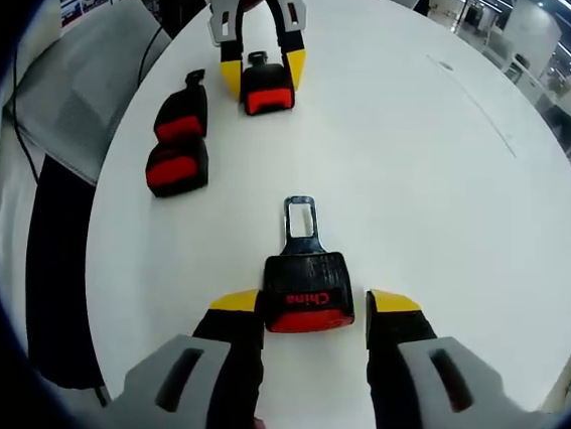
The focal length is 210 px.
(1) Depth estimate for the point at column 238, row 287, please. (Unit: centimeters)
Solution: 13.7 cm.
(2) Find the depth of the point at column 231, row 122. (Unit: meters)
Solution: Roughly 0.201 m from the viewpoint.
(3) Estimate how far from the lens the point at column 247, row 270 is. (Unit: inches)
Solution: Its depth is about 5.6 in.
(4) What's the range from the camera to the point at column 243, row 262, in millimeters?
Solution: 145 mm.
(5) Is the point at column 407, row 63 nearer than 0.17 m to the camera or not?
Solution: No
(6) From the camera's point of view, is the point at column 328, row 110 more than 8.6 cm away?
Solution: Yes
